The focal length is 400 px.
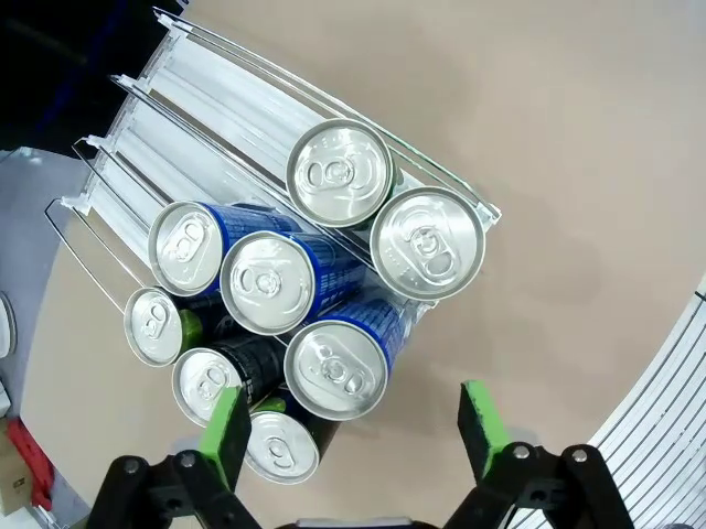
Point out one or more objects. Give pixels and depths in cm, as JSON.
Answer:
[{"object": "beverage cans", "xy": [271, 282], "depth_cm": 19.2}, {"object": "dispenser", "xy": [211, 122], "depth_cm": 34.1}]

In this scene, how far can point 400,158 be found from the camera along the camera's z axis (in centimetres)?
31.3

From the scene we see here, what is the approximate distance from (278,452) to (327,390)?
0.066 m

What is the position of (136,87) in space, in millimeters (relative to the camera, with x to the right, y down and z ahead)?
(-230, -189, 343)

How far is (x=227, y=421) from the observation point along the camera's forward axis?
0.118 metres

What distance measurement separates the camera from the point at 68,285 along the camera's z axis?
402 millimetres

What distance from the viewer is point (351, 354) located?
0.185 metres

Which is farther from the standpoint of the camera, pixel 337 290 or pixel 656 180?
pixel 656 180

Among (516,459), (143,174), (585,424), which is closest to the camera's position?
(516,459)

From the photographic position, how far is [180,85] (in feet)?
1.137

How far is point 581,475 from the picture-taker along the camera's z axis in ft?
0.255

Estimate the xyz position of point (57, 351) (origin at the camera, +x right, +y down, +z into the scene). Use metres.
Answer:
(-0.398, 0.112, 0.417)

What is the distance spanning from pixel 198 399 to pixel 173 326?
0.157 ft

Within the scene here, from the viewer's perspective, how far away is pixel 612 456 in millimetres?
410

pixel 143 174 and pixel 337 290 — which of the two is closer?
pixel 337 290

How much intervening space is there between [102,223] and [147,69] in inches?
6.97

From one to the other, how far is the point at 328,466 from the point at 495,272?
0.236 metres

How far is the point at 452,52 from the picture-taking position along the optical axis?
0.974ft
